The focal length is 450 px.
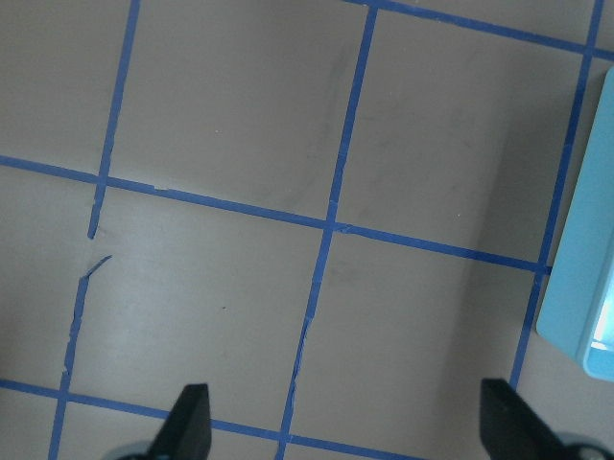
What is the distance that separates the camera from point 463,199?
0.49m

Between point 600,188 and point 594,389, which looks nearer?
point 600,188

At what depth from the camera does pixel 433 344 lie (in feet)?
1.63

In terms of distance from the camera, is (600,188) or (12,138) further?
(12,138)

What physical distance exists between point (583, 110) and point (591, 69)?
0.148 ft

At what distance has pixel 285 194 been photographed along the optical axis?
48.2 centimetres

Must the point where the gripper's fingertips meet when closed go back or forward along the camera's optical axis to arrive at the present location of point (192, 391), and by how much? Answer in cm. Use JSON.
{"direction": "back", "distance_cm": 2.1}

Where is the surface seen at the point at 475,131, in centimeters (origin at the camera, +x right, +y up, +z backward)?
(18.0, 10.6, -48.2)

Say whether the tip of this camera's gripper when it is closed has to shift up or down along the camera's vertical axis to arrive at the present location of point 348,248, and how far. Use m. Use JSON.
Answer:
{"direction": "up", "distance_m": 0.037}

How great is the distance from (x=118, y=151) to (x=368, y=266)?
0.971 feet

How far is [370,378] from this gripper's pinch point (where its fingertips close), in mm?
358

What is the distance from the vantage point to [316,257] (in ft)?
1.60

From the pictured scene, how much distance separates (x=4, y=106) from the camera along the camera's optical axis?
0.47 meters

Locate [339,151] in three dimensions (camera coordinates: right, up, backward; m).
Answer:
(0.032, 0.084, -0.480)

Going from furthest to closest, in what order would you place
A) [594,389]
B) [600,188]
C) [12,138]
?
1. [594,389]
2. [12,138]
3. [600,188]

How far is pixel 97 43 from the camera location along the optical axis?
1.533ft

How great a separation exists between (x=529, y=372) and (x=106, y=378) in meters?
0.47

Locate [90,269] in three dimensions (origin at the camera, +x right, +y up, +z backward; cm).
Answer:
(-23.6, -4.3, -48.2)

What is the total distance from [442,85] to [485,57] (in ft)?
0.18

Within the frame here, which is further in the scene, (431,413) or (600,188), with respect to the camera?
(431,413)

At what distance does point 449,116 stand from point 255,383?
1.184 feet

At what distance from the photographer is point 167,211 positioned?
18.89 inches

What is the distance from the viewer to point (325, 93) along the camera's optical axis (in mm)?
476

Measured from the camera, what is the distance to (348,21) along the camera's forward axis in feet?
1.55

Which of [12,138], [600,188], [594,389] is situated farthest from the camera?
[594,389]

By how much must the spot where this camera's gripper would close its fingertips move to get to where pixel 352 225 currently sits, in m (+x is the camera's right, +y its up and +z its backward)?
(0.036, 0.062, -0.326)

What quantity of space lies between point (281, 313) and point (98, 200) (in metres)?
0.23
